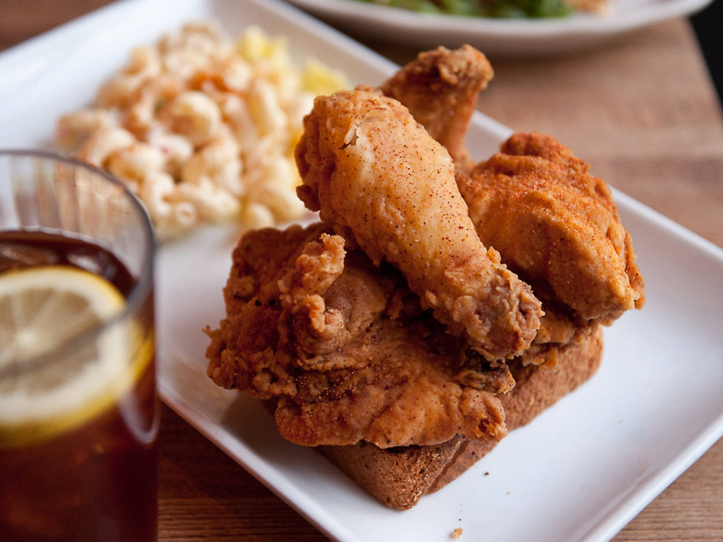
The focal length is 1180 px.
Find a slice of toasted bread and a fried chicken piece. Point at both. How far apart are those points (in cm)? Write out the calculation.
Slice of toasted bread: at (460, 452), depth ≈ 41.7 cm
Fried chicken piece: at (345, 347), depth ≈ 40.0 cm
Gap across the image ≈ 5.6 cm
Depth gap = 41.7 - 40.0 = 1.7 cm
Total distance = √(gap across the image² + depth gap²) = √(5.6² + 1.7²) = 5.9 cm
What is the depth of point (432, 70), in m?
0.452
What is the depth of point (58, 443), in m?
0.322
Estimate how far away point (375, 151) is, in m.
0.395
